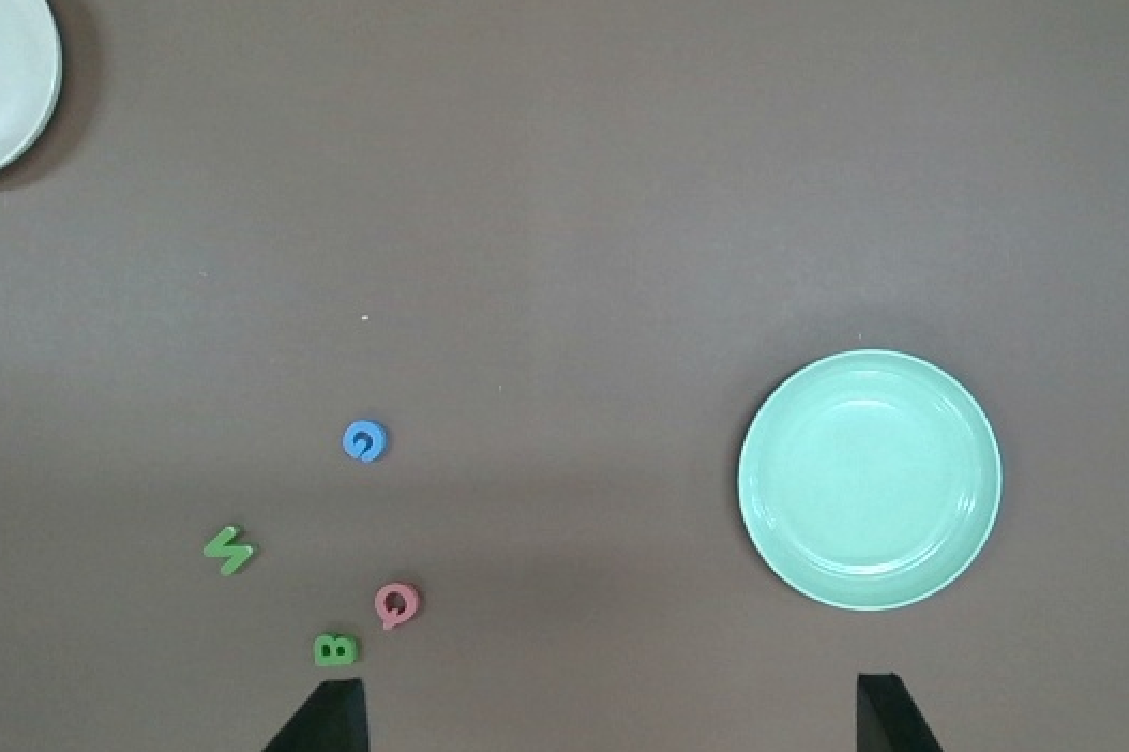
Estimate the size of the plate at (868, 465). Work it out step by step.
Real span ≈ 19.6 cm
Edge pixels: (740, 479), (1001, 479)
Span in the image = 1001 − 740 = 261 px
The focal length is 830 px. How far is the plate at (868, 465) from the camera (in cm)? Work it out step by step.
Distance = focal length × real span / span in the image = 830 × 19.6 / 261 = 62.3 cm
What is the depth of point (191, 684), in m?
0.67
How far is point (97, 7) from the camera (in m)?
0.65
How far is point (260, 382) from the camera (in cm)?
65.4
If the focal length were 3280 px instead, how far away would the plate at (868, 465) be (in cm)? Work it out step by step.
Distance = focal length × real span / span in the image = 3280 × 19.6 / 261 = 246.3 cm
